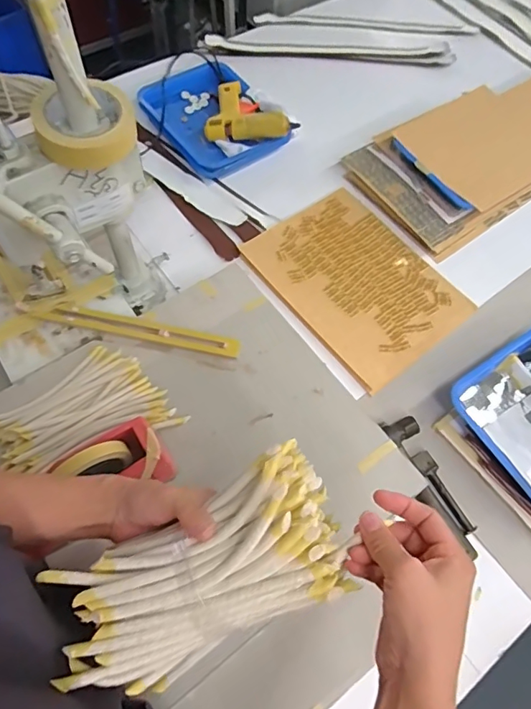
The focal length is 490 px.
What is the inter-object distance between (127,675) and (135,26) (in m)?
2.189

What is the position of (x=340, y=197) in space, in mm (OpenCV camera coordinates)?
(144, -300, 927)

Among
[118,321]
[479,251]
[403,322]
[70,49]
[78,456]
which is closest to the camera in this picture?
[70,49]

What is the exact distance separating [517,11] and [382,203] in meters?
0.772

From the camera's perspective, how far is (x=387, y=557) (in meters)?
0.357

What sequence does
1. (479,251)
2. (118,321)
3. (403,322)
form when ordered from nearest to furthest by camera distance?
(118,321)
(403,322)
(479,251)

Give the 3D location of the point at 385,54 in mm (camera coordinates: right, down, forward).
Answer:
(274, -684, 1098)

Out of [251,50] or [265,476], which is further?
[251,50]

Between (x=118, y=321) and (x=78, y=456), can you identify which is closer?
(x=78, y=456)

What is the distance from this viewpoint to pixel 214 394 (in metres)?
0.701

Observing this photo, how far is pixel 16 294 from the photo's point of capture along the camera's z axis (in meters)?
0.754

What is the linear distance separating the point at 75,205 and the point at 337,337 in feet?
1.442

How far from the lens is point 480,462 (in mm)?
706

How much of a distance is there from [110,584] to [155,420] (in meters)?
0.283

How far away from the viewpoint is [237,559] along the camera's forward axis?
14.35 inches

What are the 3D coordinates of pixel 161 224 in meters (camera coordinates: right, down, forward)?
(-0.193, -0.240, 0.891)

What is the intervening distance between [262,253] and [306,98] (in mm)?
416

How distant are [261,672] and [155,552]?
0.914 ft

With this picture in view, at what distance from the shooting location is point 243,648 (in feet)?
1.848

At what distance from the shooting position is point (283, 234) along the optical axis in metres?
0.879

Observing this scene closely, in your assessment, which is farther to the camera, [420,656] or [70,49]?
[70,49]

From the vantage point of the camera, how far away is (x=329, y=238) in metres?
0.883

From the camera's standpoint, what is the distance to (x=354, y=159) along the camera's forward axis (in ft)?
3.112
